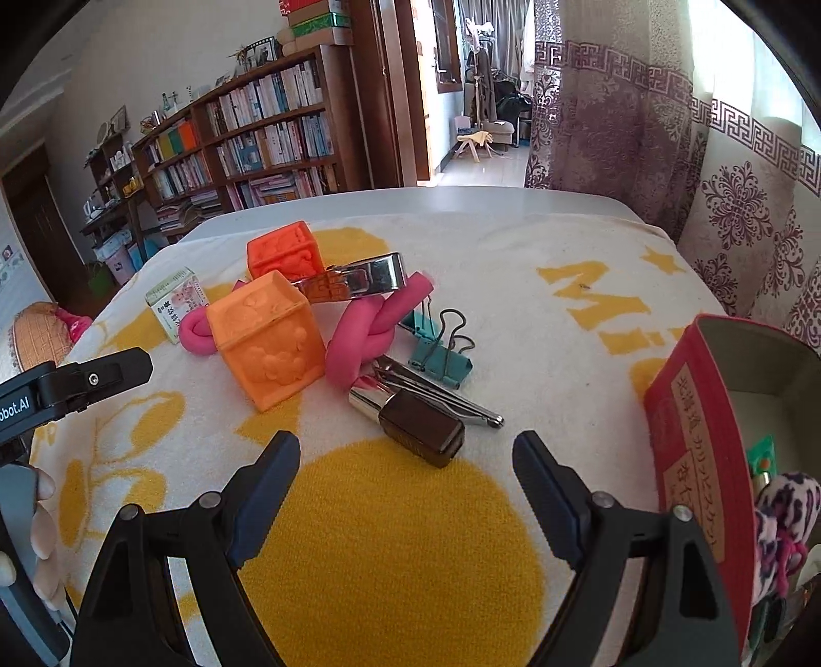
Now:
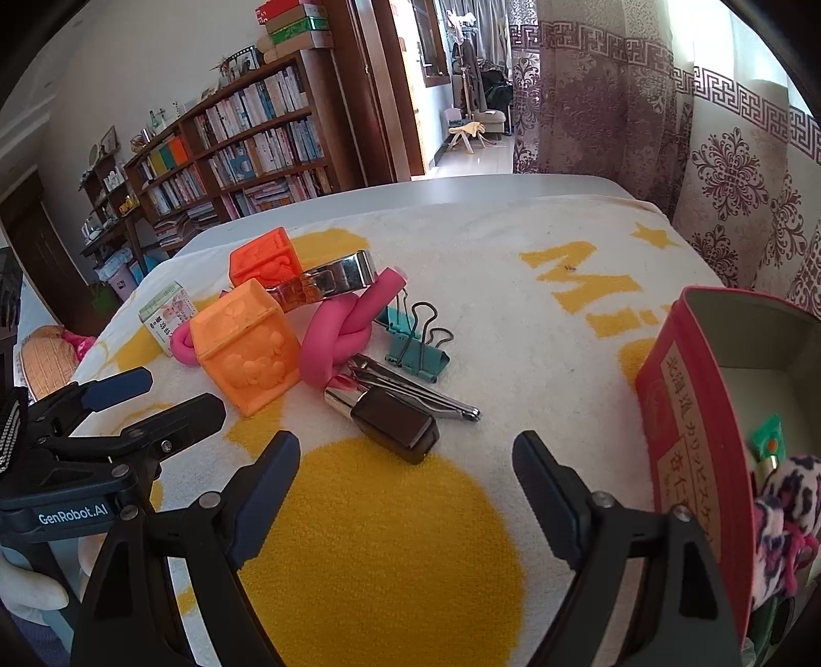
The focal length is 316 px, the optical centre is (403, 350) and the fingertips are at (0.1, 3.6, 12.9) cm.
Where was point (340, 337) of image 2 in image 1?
[369, 337]
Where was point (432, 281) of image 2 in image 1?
[453, 288]
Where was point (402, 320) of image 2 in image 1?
[427, 325]
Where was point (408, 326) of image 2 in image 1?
[432, 331]
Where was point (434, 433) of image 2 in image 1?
[461, 438]
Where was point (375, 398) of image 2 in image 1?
[404, 401]
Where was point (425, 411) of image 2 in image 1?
[453, 416]
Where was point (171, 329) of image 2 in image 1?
[179, 315]
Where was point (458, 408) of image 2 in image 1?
[484, 415]
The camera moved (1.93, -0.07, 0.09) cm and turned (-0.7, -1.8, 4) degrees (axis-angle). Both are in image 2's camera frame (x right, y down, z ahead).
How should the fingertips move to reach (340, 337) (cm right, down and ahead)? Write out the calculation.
Same point in image 1: (369, 337)
Lens distortion: small
With the camera's turn undone = (369, 337) rotated by (0.7, 1.8, -4) degrees = (378, 335)
Shift in x = 378 - 340 = 38 px
Pixels from centre = 378 - 403 = -25 px
Depth = (focal length * move right - pixels from centre * move ahead) / shift = (316 * 1.93 - (-25) * 0.09) / 38 = (609.88 - (-2.25)) / 38 = 612.13 / 38 = 16.1 cm
Right of the camera = (x - centre x) * depth / focal length = (340 - 403) * 16.1 / 316 = -3.2 cm
Down from the camera = (y - centre y) * depth / focal length = (337 - 350) * 16.1 / 316 = -0.7 cm
Offset = (right, down, depth) - fingertips = (-3.2, -0.7, 16.1) - (0.1, 3.6, 12.9) = (-3.3, -4.3, 3.2) cm
Between the fingers? no
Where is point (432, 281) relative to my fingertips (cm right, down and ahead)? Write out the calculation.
Same point in image 1: (453, 288)
Lens distortion: small
With the camera's turn undone = (453, 288) rotated by (0.7, 1.8, -4) degrees = (459, 280)
Shift in x = 459 - 432 = 27 px
Pixels from centre = 459 - 403 = 56 px
Depth = (focal length * move right - pixels from centre * move ahead) / shift = (316 * 1.93 - 56 * 0.09) / 27 = (609.88 - 5.04) / 27 = 604.84 / 27 = 22.4 cm
Right of the camera = (x - centre x) * depth / focal length = (432 - 403) * 22.4 / 316 = 2.1 cm
Down from the camera = (y - centre y) * depth / focal length = (281 - 350) * 22.4 / 316 = -4.9 cm
Offset = (right, down, depth) - fingertips = (2.1, -4.9, 22.4) - (0.1, 3.6, 12.9) = (2.0, -8.5, 9.5) cm
Between the fingers? no
